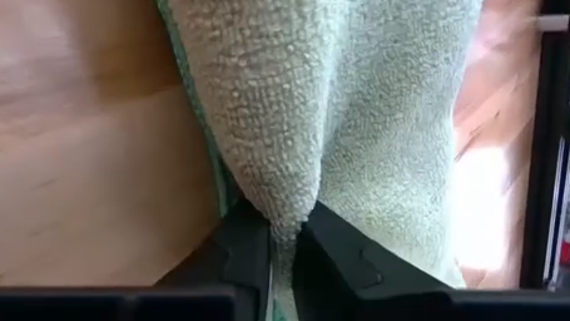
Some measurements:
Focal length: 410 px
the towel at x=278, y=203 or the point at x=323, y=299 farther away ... towel at x=278, y=203
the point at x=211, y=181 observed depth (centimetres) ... 10.3
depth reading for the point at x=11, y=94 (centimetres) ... 6.5
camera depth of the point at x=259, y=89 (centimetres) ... 8.3
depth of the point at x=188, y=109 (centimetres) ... 9.4
